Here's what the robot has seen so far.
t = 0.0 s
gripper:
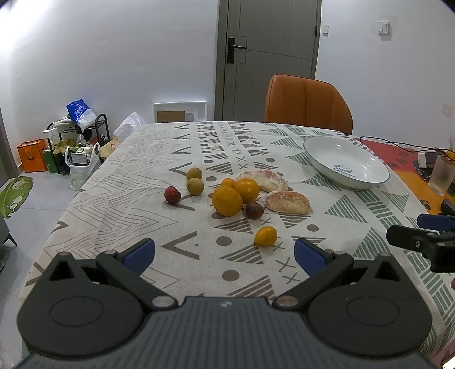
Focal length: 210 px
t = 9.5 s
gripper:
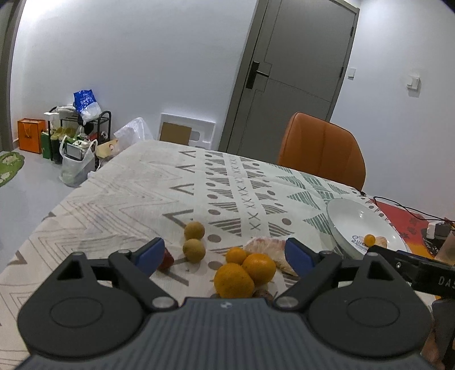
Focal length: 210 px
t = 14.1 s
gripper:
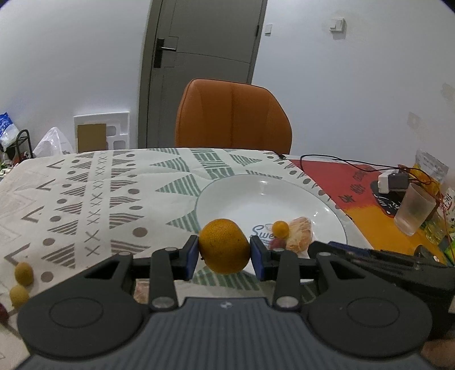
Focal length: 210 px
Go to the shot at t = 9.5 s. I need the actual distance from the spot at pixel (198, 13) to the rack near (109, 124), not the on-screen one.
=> Around 1199 millimeters.
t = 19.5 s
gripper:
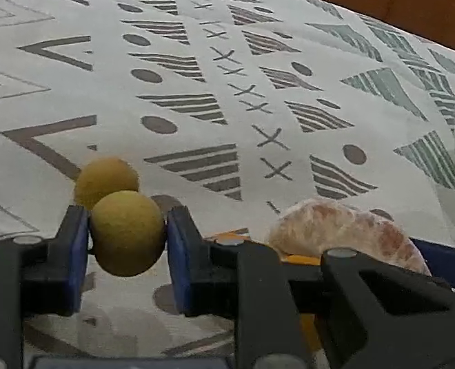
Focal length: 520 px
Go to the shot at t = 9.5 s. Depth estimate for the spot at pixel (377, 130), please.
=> Around 1078 millimeters.
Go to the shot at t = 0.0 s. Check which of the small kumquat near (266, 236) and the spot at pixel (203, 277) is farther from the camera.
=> The small kumquat near (266, 236).
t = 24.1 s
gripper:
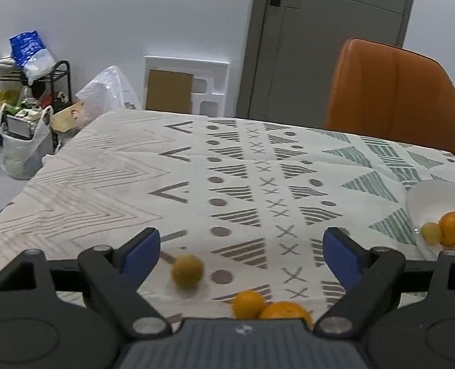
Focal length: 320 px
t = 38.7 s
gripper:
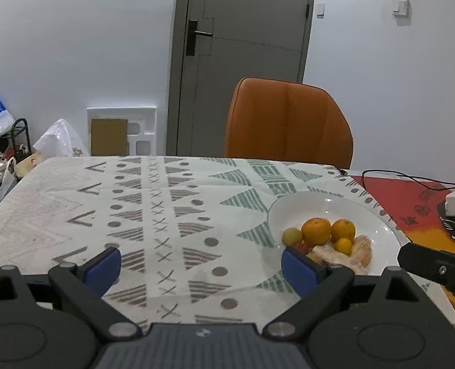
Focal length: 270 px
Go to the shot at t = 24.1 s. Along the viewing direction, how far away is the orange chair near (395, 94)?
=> Around 759 millimeters.
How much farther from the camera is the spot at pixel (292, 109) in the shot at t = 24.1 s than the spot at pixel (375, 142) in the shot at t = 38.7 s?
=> 617 millimeters.
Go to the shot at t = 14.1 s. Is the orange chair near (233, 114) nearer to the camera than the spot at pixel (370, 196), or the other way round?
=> The spot at pixel (370, 196).
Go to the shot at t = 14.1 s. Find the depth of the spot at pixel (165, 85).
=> Around 1402 millimeters.
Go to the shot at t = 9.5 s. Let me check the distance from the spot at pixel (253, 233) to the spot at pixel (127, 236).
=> Around 176 millimeters.
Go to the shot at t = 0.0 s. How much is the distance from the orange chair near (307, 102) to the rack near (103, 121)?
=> Around 1652 millimeters.
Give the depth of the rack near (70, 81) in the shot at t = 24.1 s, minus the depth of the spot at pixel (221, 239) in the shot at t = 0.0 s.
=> 1392 millimeters.
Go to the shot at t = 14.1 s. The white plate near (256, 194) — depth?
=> Around 332 millimeters.
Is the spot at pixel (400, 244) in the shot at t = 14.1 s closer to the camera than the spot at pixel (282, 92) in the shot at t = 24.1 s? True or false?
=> True.
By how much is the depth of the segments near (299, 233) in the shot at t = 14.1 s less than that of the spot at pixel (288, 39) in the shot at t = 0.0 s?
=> 1148 millimeters.
